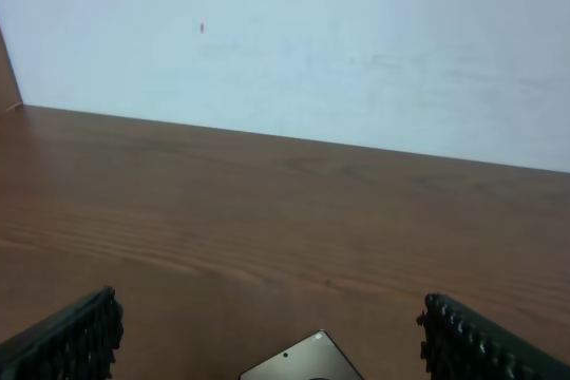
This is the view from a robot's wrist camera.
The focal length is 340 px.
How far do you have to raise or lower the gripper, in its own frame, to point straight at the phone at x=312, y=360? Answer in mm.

147 down

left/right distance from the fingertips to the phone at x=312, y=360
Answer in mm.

25 right

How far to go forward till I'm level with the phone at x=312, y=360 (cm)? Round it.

10

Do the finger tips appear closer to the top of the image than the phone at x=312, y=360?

yes

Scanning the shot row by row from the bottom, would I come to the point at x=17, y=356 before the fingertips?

yes

